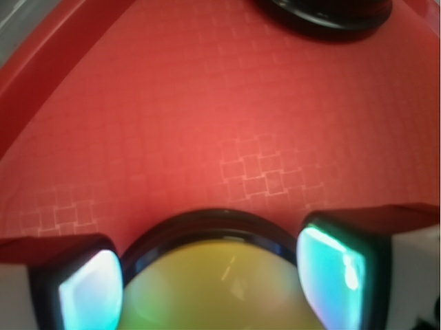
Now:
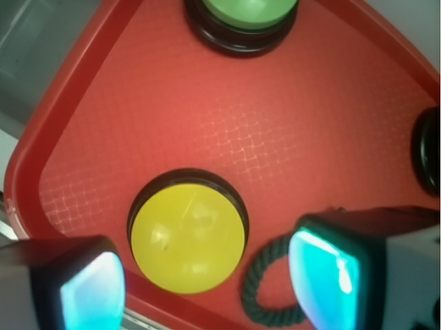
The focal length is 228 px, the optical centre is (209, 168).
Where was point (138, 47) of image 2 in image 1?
[164, 7]
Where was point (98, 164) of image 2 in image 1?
[73, 184]
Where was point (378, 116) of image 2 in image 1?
out of view
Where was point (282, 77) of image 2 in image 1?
[382, 76]
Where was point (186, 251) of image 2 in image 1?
out of view
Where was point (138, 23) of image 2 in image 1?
out of view
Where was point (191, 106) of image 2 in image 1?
[239, 104]
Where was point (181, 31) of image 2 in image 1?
out of view
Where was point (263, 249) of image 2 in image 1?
out of view
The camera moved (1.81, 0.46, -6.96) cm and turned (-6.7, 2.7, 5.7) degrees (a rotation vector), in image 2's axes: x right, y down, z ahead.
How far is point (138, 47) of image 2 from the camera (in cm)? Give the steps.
In image 1: (164, 7)
Lens distortion: too large to triangulate
Depth by eye ≈ 16.0 cm
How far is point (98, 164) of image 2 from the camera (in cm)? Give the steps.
In image 1: (73, 184)
Lens distortion: small
Corrected for the turn = (73, 184) rotated by (6.7, -2.7, -5.7) degrees = (60, 172)
Disparity in x = 60 - 98 = -38 px
Pixels from centre = 60 - 209 = -149 px
Depth = (focal length * move right - pixels from centre * move ahead) / disparity = (228 * 1.81 - (-149) * (-6.96)) / (-38) = (412.68 - 1037.04) / (-38) = -624.36 / (-38) = 16.4 cm
